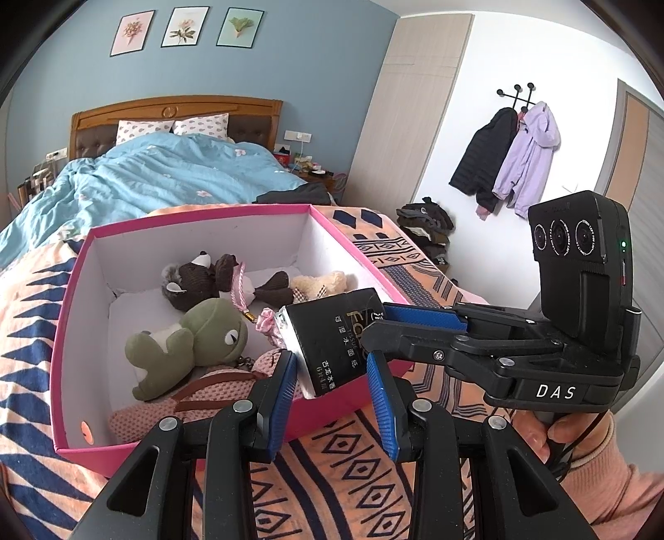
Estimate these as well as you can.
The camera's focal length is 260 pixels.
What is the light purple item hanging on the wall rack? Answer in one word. Jacket
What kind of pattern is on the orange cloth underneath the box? It has dark geometric shapes, including diamonds, stripes and jagged triangles.
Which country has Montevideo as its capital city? Montevideo is the capital of Uruguay.
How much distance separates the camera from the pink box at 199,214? Around 24.6 centimetres.
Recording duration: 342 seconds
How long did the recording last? The recording lasted 342 seconds.
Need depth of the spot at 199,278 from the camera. Around 24.1 centimetres.
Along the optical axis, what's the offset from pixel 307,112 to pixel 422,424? Around -165.4 centimetres.
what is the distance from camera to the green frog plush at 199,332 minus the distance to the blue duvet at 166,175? Around -65.8 centimetres.
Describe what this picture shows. In a bedroom, a gripper holds a small black package over a pink-edged box of soft toys, while a hand holds another gripper device marked DAS on the right.
